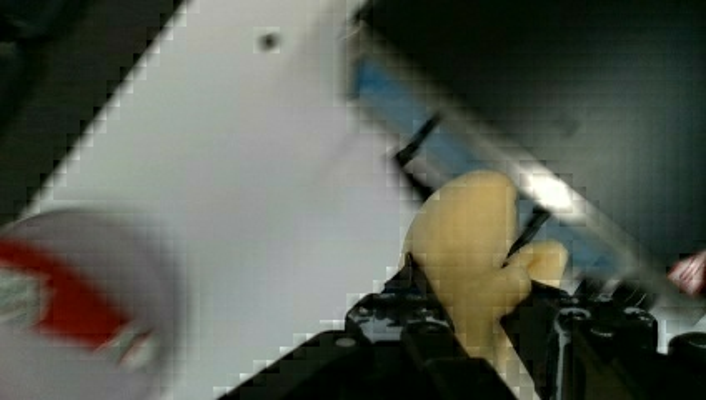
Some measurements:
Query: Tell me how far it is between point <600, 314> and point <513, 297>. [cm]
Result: The distance is about 2.7 cm.
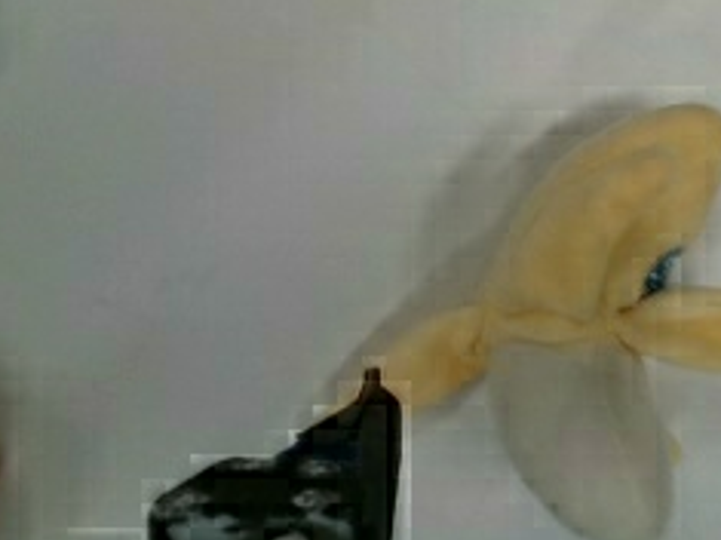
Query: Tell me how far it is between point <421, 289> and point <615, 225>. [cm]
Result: The distance is about 5.6 cm.
